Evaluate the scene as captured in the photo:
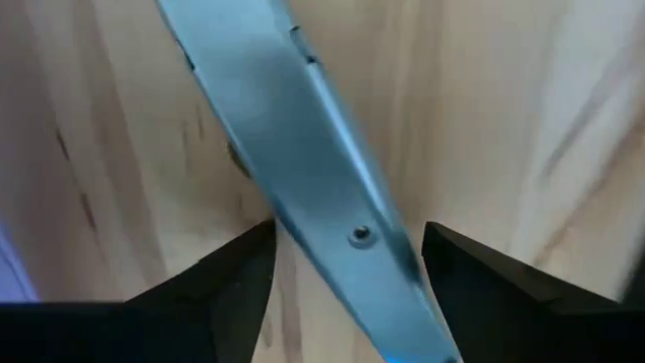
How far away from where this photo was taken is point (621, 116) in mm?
110

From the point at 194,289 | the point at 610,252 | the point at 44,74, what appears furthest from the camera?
the point at 610,252

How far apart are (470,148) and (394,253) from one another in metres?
0.04

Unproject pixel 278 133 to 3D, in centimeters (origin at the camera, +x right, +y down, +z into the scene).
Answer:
(-1.1, -1.2, 8.1)

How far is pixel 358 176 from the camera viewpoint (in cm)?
8.6

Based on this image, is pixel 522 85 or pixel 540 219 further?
pixel 540 219

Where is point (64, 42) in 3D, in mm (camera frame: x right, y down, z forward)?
(-63, -34, 79)

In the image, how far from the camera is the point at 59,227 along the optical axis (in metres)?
0.10

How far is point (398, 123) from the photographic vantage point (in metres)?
0.10

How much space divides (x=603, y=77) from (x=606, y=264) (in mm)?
82

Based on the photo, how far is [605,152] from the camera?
115 mm

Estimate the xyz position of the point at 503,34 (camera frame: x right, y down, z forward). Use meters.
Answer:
(0.052, -0.042, 0.094)

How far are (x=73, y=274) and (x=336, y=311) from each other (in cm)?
8.9

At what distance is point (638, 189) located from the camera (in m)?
0.12

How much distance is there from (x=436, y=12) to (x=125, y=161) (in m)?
0.10

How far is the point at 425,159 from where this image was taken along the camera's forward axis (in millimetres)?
106

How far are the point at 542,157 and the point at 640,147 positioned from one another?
0.123 feet

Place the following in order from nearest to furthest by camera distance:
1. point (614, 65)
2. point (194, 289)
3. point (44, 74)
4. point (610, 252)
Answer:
point (194, 289) < point (44, 74) < point (614, 65) < point (610, 252)

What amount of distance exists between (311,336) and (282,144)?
0.278ft

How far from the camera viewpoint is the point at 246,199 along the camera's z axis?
0.338ft

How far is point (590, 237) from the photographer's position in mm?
131

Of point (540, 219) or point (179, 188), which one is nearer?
point (179, 188)

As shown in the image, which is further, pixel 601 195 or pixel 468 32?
pixel 601 195
